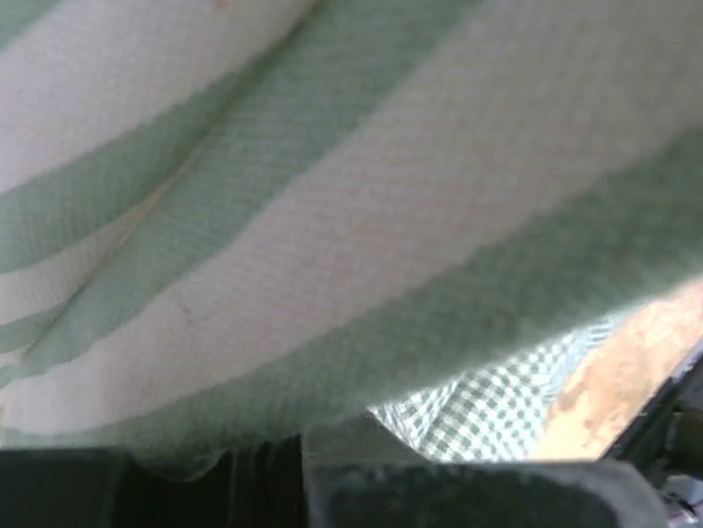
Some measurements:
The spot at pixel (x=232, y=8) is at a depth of 6.3 centimeters.
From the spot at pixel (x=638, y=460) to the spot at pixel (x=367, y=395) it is 55.6 centimeters.
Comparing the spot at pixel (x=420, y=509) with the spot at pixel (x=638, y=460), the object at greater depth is the spot at pixel (x=638, y=460).
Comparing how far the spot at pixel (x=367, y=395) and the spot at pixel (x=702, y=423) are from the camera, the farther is the spot at pixel (x=702, y=423).
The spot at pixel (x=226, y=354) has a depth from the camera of 7.6 centimeters.
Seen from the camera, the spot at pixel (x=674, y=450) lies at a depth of 55.7 centimeters.
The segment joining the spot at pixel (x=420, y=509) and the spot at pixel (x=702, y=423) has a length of 62.6 centimeters.
